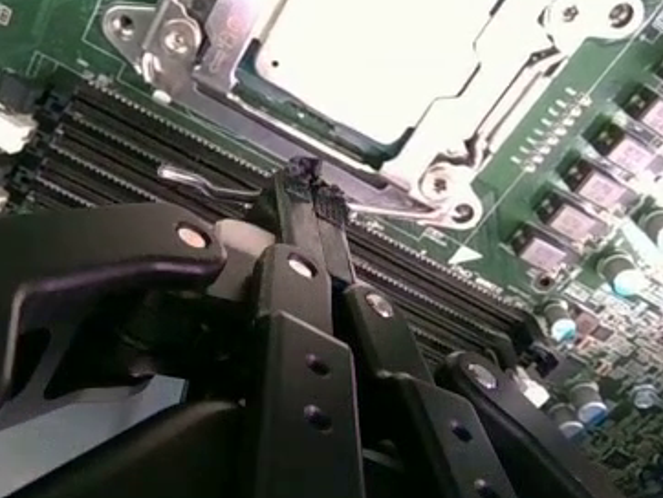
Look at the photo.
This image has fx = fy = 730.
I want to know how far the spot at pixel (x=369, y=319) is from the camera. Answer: 4.8 in
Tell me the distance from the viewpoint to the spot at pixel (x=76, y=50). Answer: 6.4 in
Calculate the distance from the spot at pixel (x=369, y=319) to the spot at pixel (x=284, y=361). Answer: 1.3 in
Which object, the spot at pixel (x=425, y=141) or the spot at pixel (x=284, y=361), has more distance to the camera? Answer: the spot at pixel (x=425, y=141)
